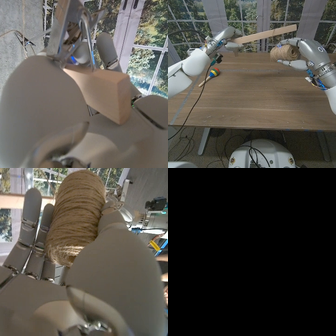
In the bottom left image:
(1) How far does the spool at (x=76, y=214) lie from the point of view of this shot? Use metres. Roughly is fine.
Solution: 0.10 m.
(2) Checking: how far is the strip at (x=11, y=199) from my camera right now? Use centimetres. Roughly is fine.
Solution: 21 cm.
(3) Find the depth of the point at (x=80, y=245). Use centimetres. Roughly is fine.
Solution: 9 cm.
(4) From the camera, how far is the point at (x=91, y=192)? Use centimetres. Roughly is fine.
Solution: 11 cm.
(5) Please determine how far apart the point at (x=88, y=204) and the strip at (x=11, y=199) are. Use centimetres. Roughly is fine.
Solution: 21 cm.
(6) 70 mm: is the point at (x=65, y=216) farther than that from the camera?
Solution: Yes.
